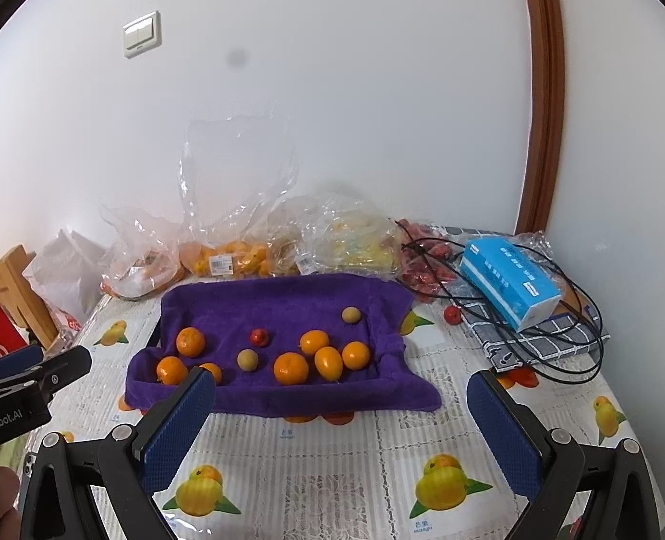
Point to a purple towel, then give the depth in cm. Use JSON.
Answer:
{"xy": [284, 295], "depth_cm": 46.0}

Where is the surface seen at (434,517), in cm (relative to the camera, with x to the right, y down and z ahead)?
(9.2, 22.4, 18.7)

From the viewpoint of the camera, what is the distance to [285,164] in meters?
0.409

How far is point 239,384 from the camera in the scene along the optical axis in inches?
13.09

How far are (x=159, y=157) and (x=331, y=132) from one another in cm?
35.5

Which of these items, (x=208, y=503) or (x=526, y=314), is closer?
(x=208, y=503)

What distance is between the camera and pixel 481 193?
1.867 feet

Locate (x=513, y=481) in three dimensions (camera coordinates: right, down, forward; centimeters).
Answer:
(5.2, 6.1, 5.7)

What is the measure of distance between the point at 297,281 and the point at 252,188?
0.156m

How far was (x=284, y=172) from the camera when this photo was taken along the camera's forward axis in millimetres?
409

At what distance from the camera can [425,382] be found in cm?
30.0

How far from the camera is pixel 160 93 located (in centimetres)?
43.1

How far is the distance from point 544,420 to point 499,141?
1.711ft

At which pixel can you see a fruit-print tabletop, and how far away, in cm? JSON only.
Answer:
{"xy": [336, 478], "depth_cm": 23.6}

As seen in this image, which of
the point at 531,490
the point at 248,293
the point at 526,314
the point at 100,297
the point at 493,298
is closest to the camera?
the point at 531,490

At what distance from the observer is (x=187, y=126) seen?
18.84 inches

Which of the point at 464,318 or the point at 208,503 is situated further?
the point at 464,318

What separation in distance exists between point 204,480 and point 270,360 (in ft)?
0.579

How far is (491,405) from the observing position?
79 mm
